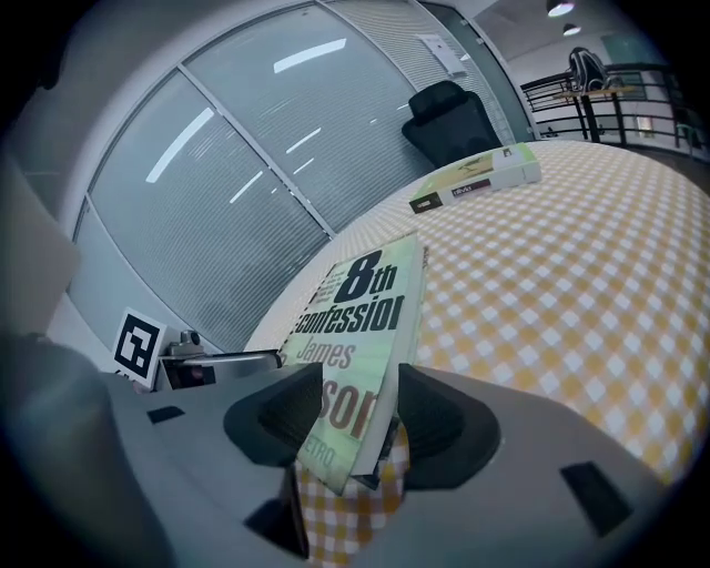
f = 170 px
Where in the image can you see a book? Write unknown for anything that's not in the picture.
(x=361, y=306)
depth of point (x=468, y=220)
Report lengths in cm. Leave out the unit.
20.3
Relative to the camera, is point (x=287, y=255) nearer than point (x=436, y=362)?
no
